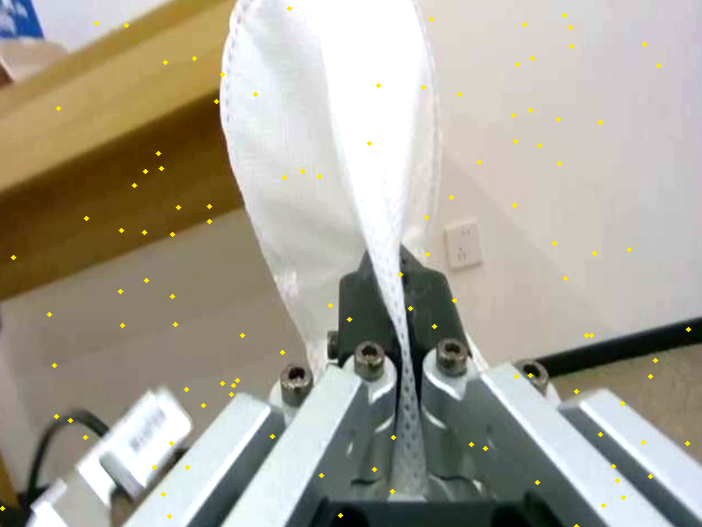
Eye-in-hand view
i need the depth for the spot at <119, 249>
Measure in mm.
roughly 997 mm
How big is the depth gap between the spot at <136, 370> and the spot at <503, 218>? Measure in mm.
roughly 244 mm
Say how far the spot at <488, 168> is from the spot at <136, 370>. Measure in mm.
roughly 1161 mm
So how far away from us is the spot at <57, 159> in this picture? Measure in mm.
roughly 560 mm
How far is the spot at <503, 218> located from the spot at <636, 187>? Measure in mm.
roughly 304 mm
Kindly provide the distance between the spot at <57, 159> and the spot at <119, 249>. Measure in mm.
roughly 483 mm
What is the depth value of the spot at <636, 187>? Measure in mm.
roughly 852 mm
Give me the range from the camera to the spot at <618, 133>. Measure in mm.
roughly 839 mm
